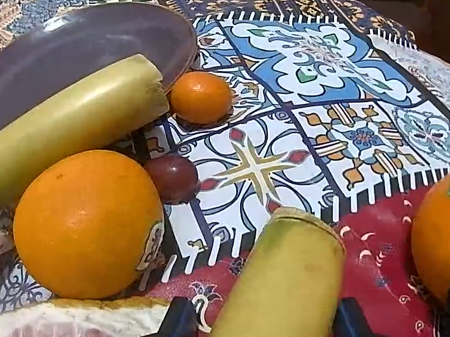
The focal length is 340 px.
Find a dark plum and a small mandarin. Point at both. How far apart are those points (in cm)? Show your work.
Dark plum: pixel (172, 178), depth ≈ 14.8 cm
Small mandarin: pixel (202, 97), depth ≈ 17.3 cm
Difference across the image ≈ 4.7 cm
Depth difference = 17.3 - 14.8 = 2.5 cm
Straight-line distance = √(difference across the image² + depth difference²) = √(4.7² + 2.5²) = 5.3 cm
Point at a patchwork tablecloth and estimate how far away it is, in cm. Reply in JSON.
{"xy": [322, 94], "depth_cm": 20.3}
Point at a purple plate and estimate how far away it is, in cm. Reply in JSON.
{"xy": [54, 61], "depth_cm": 21.7}
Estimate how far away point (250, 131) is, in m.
0.178
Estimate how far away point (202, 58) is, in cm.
22.1
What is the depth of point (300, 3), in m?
0.294
